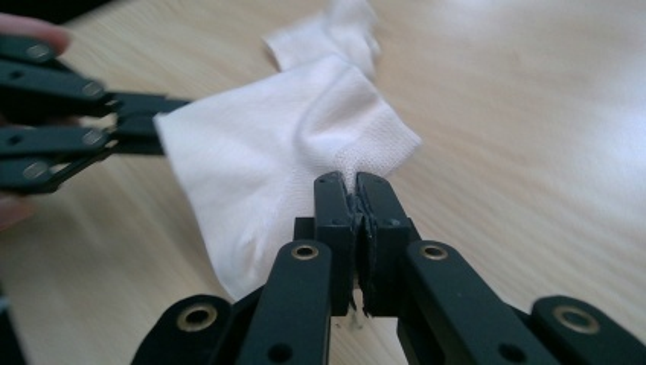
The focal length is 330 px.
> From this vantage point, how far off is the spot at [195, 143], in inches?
approximately 5.3 inches
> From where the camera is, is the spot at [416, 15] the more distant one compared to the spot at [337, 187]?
yes
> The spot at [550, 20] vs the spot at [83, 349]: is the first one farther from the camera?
yes
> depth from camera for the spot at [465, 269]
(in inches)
approximately 2.6 inches
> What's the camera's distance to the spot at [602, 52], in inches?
approximately 9.4 inches
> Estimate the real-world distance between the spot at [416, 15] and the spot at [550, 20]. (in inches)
approximately 4.2 inches
